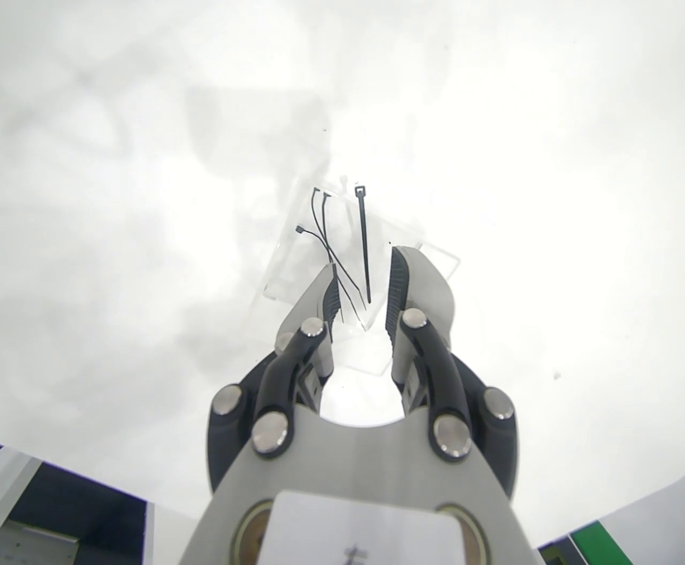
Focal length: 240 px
From the lens, the spot at pixel x=595, y=268 is about 8.2 inches away.
Taking the spot at pixel x=120, y=341 as the reference, the spot at pixel x=389, y=388 is farther away by 2.5 inches.
Straight-line distance, the spot at pixel x=389, y=388 to the spot at pixel x=107, y=322: 8.8 inches.
Between the spot at pixel x=606, y=143 and the spot at pixel x=257, y=152, the one more in the foreground is the spot at pixel x=257, y=152.
The spot at pixel x=107, y=322 sits 6.3 inches from the camera.
The straight-line distance between the spot at pixel x=595, y=268 and the spot at pixel x=606, y=143 is 4.0 inches.
The spot at pixel x=340, y=166 has a depth from the camera of 5.8 inches.
